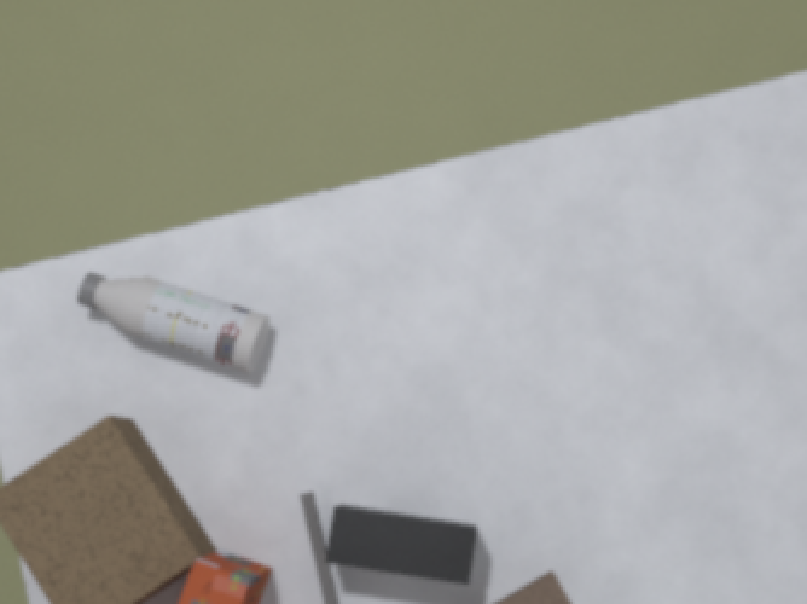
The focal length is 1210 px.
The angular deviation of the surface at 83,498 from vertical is 90°.
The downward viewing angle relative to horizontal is 82°.
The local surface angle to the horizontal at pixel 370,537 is 0°.
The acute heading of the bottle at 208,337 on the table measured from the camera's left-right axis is 18°.
